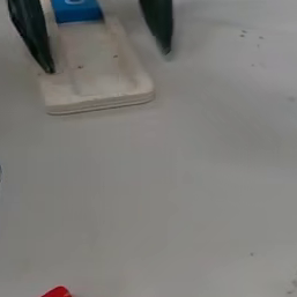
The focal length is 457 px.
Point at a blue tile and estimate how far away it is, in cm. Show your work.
Pixel: (76, 9)
Edges: (53, 9), (98, 5)
Span in pixels = √((98 − 53)² + (9 − 5)²) = 45 px
Real span ≈ 3.2 cm
Distance = focal length × real span ÷ span in pixels = 457 × 3.2 ÷ 45 = 32.5 cm
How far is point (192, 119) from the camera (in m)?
0.23
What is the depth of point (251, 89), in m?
0.25
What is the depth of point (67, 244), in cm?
17.5
